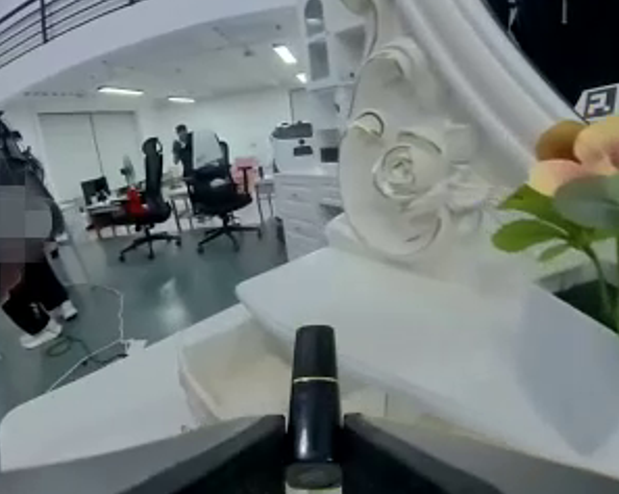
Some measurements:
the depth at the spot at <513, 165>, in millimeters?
Depth: 190 mm.
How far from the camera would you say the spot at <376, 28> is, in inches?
Depth: 9.3 in.
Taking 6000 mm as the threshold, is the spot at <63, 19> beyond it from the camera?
No.
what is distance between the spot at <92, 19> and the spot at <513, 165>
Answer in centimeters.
They're about 481.4 cm apart.
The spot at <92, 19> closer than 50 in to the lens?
No.
